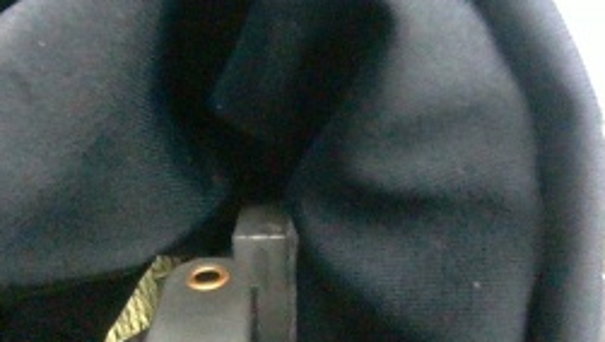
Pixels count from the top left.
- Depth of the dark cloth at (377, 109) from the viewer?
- The depth is 0.06 metres.
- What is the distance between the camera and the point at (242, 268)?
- About 0.08 metres from the camera.
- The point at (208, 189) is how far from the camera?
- Depth: 0.09 metres.
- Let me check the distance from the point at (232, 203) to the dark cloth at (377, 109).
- approx 0.04 metres
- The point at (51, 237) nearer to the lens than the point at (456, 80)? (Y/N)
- N.
